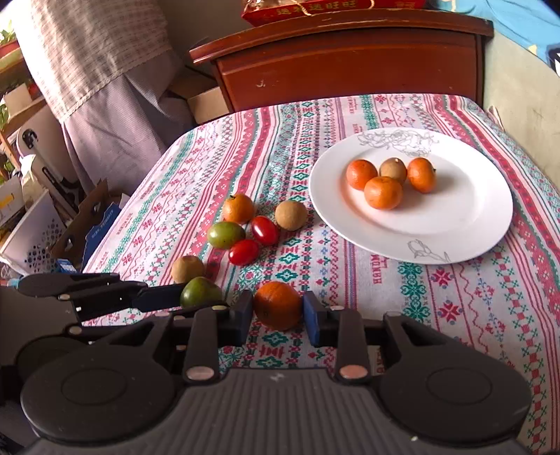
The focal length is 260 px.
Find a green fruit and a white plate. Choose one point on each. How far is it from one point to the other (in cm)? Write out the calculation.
Green fruit: pixel (222, 234), depth ≈ 23.1 cm
White plate: pixel (454, 223), depth ≈ 18.8 cm
Difference in the image plane ≈ 20.2 cm
Depth difference = 23.1 − 18.8 = 4.3 cm
Straight-line distance = √(difference in the image plane² + depth difference²) = √(20.2² + 4.3²) = 20.7 cm
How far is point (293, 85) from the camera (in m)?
0.381
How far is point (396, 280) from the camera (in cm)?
17.6
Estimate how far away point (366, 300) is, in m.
0.172
